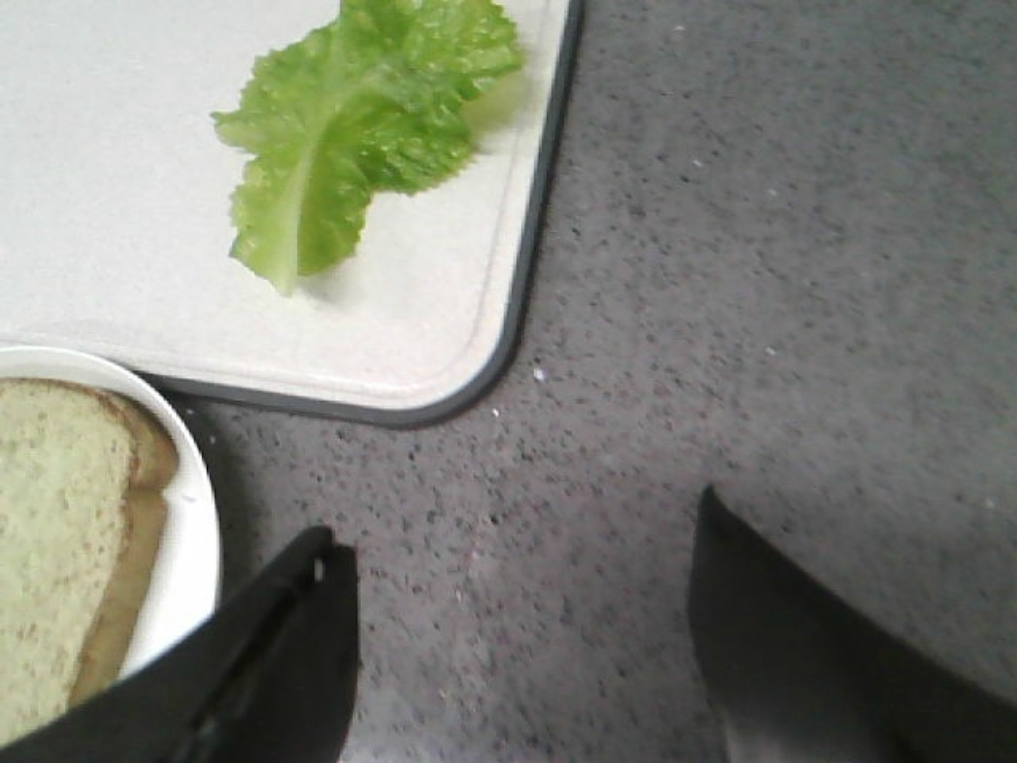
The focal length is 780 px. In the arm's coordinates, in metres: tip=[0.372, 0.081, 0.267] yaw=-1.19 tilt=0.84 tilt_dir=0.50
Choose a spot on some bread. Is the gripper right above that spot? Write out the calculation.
Bread: pixel (86, 460)
Going straight down, the gripper lands at: (590, 677)
Offset right in the picture ~ -0.165 m
Offset up in the picture ~ 0.072 m
Picture right, in the arm's axes = (cos(yaw), sin(yaw)) = (cos(-1.19), sin(-1.19)) = (0.372, -0.928)
Picture up, in the arm's axes = (-sin(yaw), cos(yaw)) = (0.928, 0.372)
Move = offset right * picture right + offset up * picture up = -0.165 * (0.372, -0.928) + 0.072 * (0.928, 0.372) = (0.005, 0.180) m
New position = tip + move = (0.372, 0.081) + (0.005, 0.180) = (0.377, 0.261) m
Distance to move = sqrt(0.005**2 + 0.180**2) = 0.180 m
Lined up (within 0.02 m)? 0.180 >= 0.02, so no
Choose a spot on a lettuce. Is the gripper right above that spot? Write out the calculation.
Lettuce: pixel (347, 115)
Going straight down, the gripper lands at: (590, 677)
Offset right in the picture ~ -0.082 m
Offset up in the picture ~ 0.213 m
Picture right, in the arm's axes = (cos(yaw), sin(yaw)) = (cos(-1.19), sin(-1.19)) = (0.372, -0.928)
Picture up, in the arm's axes = (-sin(yaw), cos(yaw)) = (0.928, 0.372)
Move = offset right * picture right + offset up * picture up = -0.082 * (0.372, -0.928) + 0.213 * (0.928, 0.372) = (0.167, 0.155) m
New position = tip + move = (0.372, 0.081) + (0.167, 0.155) = (0.539, 0.236) m
Distance to move = sqrt(0.167**2 + 0.155**2) = 0.228 m
Lined up (within 0.02 m)? 0.228 >= 0.02, so no
